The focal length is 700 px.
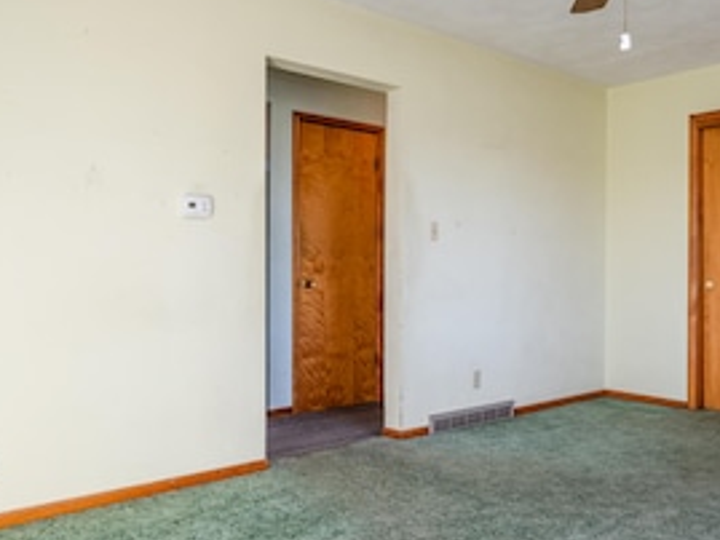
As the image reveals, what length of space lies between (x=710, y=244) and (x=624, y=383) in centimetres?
131

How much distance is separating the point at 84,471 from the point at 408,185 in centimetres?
247

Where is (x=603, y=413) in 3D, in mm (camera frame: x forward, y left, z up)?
(5105, -1793, -1053)

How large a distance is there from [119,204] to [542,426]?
307 cm

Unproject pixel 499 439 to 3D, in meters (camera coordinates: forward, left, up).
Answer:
(4.33, -0.87, -1.06)

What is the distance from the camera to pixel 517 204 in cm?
509

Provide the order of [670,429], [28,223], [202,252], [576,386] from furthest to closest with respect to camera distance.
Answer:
[576,386] > [670,429] > [202,252] > [28,223]

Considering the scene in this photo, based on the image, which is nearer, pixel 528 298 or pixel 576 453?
pixel 576 453

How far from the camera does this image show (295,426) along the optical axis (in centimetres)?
478

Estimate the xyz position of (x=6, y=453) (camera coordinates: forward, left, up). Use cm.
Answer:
(291, 146, -76)

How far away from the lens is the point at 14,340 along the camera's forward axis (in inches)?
116

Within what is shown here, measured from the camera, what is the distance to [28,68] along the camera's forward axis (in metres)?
2.97

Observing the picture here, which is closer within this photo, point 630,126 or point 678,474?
point 678,474

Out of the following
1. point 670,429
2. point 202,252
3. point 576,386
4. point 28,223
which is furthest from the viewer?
point 576,386

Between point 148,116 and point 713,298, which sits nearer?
point 148,116

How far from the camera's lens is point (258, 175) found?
3714 millimetres

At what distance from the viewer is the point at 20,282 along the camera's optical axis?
2.95 meters

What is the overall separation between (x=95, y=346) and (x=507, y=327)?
9.60 feet

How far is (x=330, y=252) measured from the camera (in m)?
5.47

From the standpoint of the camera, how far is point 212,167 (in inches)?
140

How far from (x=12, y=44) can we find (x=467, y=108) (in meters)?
2.85

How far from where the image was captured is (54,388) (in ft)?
9.97

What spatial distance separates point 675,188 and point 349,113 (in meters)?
2.62
